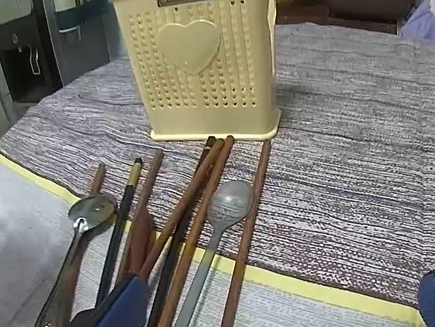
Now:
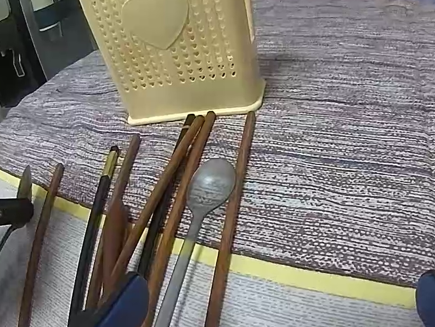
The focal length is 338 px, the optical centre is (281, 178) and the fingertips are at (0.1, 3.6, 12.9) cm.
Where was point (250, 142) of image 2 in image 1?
[265, 167]
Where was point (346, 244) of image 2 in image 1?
[346, 263]
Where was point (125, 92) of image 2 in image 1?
[152, 109]
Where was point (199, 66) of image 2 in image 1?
[224, 94]
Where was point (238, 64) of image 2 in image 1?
[260, 96]
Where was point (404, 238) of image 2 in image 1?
[395, 261]
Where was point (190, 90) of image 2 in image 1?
[213, 115]
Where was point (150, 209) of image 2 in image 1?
[174, 220]
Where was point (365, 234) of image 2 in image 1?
[361, 256]
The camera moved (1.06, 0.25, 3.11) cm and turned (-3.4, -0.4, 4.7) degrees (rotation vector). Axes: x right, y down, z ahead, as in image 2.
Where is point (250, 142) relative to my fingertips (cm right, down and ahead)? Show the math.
Match in image 1: (265, 167)
Lens distortion: small
Corrected for the turn = (265, 167) rotated by (3.4, 0.4, -4.7) degrees = (266, 148)
Shift in x = 266 - 250 = 16 px
Pixels from centre = 266 - 281 = -15 px
Depth = (focal length · move right - pixels from centre · move ahead) / shift = (338 · 1.06 - (-15) · 3.11) / 16 = (358.28 - (-46.65)) / 16 = 404.93 / 16 = 25.3 cm
Right of the camera = (x - centre x) · depth / focal length = (250 - 281) · 25.3 / 338 = -2.3 cm
Down from the camera = (y - centre y) · depth / focal length = (142 - 178) · 25.3 / 338 = -2.7 cm
From the fingertips = (right, down, depth) - fingertips = (-2.3, -2.7, 25.3) - (0.1, 3.6, 12.9) = (-2.4, -6.3, 12.4) cm
Between the fingers? no
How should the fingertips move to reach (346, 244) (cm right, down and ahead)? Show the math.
Match in image 1: (346, 263)
Lens distortion: small
Corrected for the turn = (346, 263) rotated by (3.4, 0.4, -4.7) degrees = (353, 236)
Shift in y = 236 - 244 = -8 px, too small to triangulate
Estimated depth ≈ 17.2 cm
Right of the camera ≈ 3.4 cm
Down from the camera ≈ 3.5 cm
From the fingertips = (right, down, depth) - fingertips = (3.4, 3.5, 17.2) - (0.1, 3.6, 12.9) = (3.3, -0.1, 4.3) cm
Between the fingers? no
